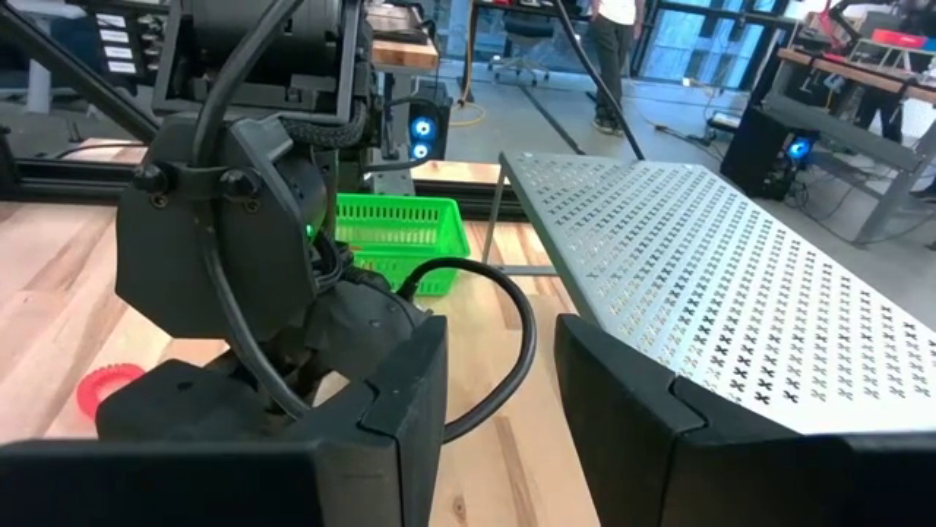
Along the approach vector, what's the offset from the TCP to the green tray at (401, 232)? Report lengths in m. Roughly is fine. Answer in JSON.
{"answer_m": 0.41}

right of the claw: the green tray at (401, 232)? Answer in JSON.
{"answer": false}

